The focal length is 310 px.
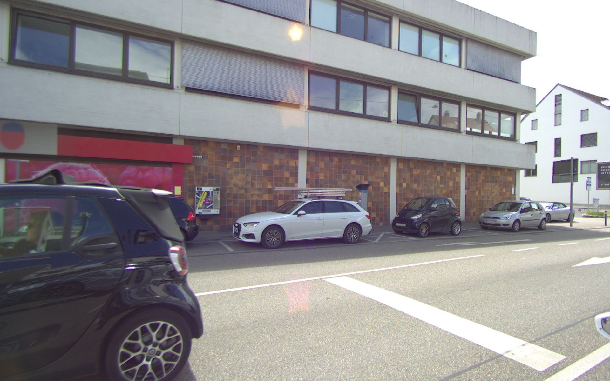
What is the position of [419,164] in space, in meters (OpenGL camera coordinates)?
(6.19, 1.52, -17.29)

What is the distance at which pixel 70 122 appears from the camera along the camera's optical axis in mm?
10119

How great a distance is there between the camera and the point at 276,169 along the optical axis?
44.9 feet

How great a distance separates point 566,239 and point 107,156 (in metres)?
16.5

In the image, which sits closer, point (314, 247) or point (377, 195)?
point (314, 247)

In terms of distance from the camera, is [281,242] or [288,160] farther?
[288,160]

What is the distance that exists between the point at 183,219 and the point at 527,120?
54.7 meters

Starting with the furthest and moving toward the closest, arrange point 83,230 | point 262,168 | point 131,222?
point 262,168 → point 131,222 → point 83,230

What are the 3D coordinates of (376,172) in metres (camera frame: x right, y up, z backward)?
(3.54, 1.01, -16.04)

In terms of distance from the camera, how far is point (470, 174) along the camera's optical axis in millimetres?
19061

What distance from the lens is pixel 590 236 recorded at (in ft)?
40.5

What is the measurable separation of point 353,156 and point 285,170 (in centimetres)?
365

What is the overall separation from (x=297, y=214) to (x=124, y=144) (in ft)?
22.1

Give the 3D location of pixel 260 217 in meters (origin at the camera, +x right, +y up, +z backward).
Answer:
(-1.34, -0.70, -9.06)

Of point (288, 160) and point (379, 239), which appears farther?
point (288, 160)

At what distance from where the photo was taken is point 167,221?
2.50 m

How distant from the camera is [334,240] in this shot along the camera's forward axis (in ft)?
35.1

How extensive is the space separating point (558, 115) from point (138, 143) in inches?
1990

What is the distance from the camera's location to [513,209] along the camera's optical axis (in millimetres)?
15147

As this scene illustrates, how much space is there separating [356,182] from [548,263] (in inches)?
361

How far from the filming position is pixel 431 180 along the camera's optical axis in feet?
58.1

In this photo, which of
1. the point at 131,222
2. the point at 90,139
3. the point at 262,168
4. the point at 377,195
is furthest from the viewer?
the point at 377,195

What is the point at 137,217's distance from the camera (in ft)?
8.70
